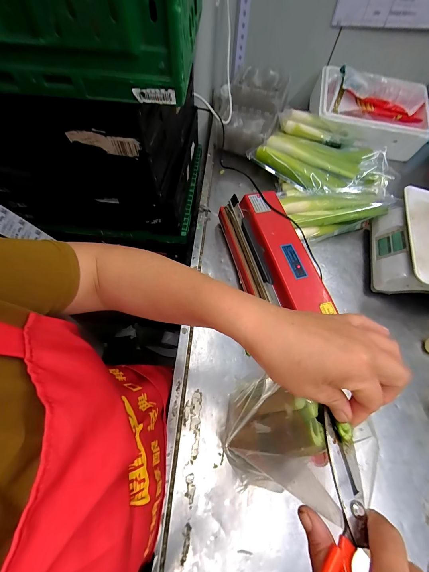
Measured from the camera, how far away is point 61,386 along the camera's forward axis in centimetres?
19.6

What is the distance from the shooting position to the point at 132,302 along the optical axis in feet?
0.850

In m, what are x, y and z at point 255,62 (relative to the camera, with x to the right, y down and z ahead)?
(0.151, -0.824, 0.907)

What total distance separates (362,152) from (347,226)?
25.6 cm

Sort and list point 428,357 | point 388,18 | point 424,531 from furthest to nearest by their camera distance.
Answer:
1. point 388,18
2. point 428,357
3. point 424,531

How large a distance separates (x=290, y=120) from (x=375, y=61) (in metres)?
0.470

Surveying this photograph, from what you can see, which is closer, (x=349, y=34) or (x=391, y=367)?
(x=391, y=367)

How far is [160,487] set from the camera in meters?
0.325

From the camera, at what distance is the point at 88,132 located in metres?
0.398

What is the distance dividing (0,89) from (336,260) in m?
0.747

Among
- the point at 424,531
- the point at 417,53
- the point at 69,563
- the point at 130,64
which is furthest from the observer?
the point at 417,53

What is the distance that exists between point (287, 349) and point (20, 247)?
0.808 ft

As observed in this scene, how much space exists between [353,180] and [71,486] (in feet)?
2.825

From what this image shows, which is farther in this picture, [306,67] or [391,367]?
[306,67]

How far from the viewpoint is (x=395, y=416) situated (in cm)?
48.5

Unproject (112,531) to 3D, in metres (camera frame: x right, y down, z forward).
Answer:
(-0.083, 0.200, 0.200)

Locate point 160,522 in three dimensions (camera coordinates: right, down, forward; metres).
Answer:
(-0.079, 0.343, 0.356)

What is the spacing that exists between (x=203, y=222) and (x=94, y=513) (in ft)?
1.974

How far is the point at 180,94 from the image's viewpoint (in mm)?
337

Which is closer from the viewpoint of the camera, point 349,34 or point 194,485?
point 194,485

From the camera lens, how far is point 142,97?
1.109ft

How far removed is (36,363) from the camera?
0.195m

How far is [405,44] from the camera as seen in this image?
0.843 m
